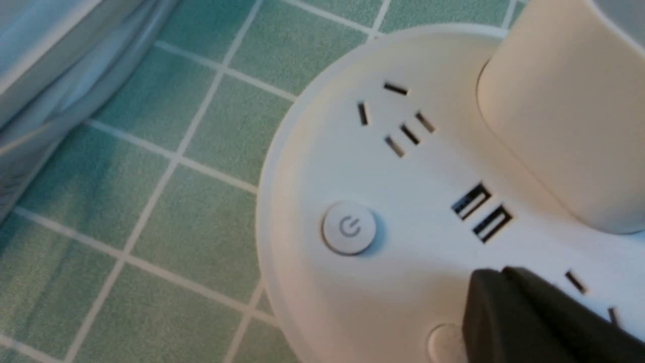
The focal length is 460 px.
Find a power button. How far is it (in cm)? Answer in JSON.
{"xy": [348, 223], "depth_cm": 12.7}
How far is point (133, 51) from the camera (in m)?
0.168
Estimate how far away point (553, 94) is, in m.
0.108
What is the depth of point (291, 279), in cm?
12.7
